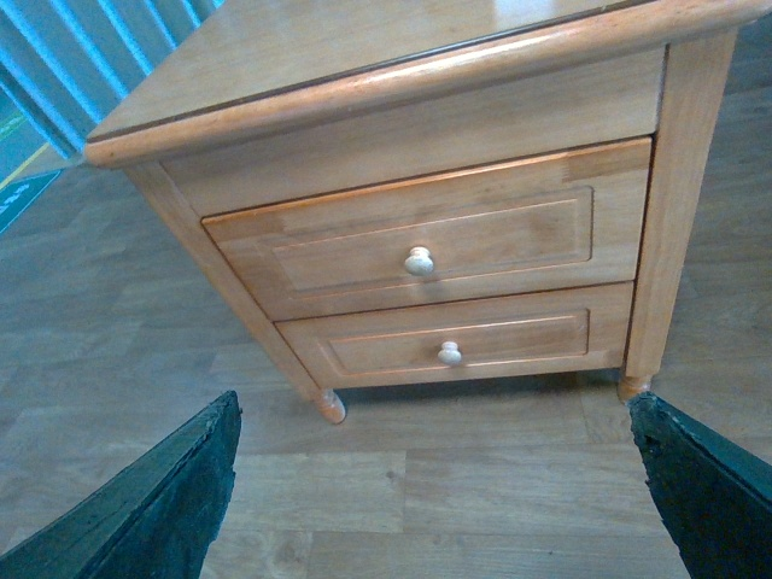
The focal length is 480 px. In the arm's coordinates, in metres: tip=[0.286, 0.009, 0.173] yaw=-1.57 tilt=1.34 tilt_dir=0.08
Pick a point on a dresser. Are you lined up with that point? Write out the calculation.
Dresser: pixel (425, 192)
Where the gripper would land if lowered straight down: below the picture
Offset right in the picture ≈ -0.016 m
Offset up in the picture ≈ 0.278 m
Picture right, in the arm's axes = (cos(yaw), sin(yaw)) = (cos(-1.57), sin(-1.57)) = (0.001, -1.000)
Picture up, in the arm's axes = (-sin(yaw), cos(yaw)) = (1.000, 0.001)
Move = offset right * picture right + offset up * picture up = -0.016 * (0.001, -1.000) + 0.278 * (1.000, 0.001) = (0.278, 0.016) m
New position = tip + move = (0.286, 0.009) + (0.278, 0.016) = (0.564, 0.025) m
Length of the move = sqrt(0.278^2 + 0.016^2) = 0.278 m
Lined up (within 0.02 m)? 0.278 >= 0.02, so no
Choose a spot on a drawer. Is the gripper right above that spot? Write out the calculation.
Drawer: pixel (548, 222)
Where the gripper would land if lowered straight down: below the picture
Offset right in the picture ≈ 0.075 m
Offset up in the picture ≈ 0.270 m
Picture right, in the arm's axes = (cos(yaw), sin(yaw)) = (cos(-1.57), sin(-1.57)) = (0.001, -1.000)
Picture up, in the arm's axes = (-sin(yaw), cos(yaw)) = (1.000, 0.001)
Move = offset right * picture right + offset up * picture up = 0.075 * (0.001, -1.000) + 0.270 * (1.000, 0.001) = (0.270, -0.075) m
New position = tip + move = (0.286, 0.009) + (0.270, -0.075) = (0.556, -0.066) m
Length of the move = sqrt(0.270^2 + (-0.075)^2) = 0.280 m
Lined up (within 0.02 m)? 0.280 >= 0.02, so no
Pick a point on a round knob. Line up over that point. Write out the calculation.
Round knob: pixel (419, 264)
Where the gripper would land if lowered straight down: below the picture
Offset right in the picture ≈ -0.037 m
Offset up in the picture ≈ 0.262 m
Picture right, in the arm's axes = (cos(yaw), sin(yaw)) = (cos(-1.57), sin(-1.57)) = (0.001, -1.000)
Picture up, in the arm's axes = (-sin(yaw), cos(yaw)) = (1.000, 0.001)
Move = offset right * picture right + offset up * picture up = -0.037 * (0.001, -1.000) + 0.262 * (1.000, 0.001) = (0.262, 0.037) m
New position = tip + move = (0.286, 0.009) + (0.262, 0.037) = (0.548, 0.046) m
Length of the move = sqrt(0.262^2 + 0.037^2) = 0.265 m
Lined up before moving (within 0.02 m)? 0.265 >= 0.02, so no
